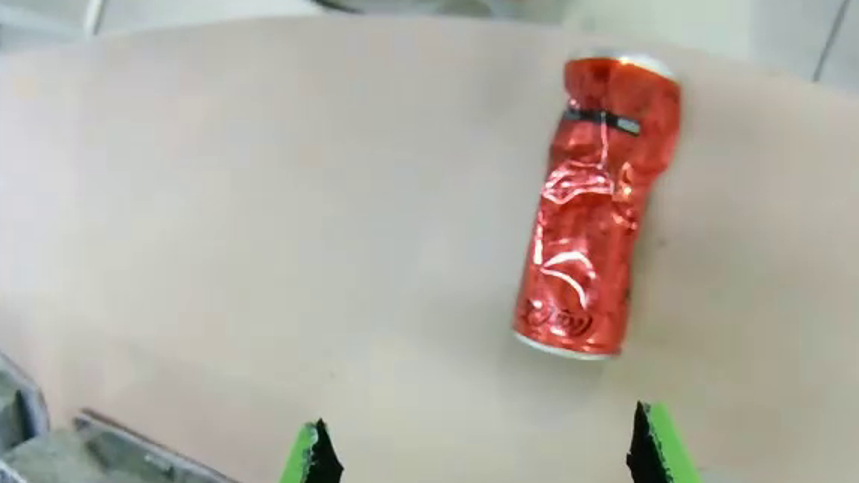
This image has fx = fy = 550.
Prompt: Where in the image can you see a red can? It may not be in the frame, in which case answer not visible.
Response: 597,228

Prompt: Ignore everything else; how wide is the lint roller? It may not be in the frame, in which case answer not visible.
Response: not visible

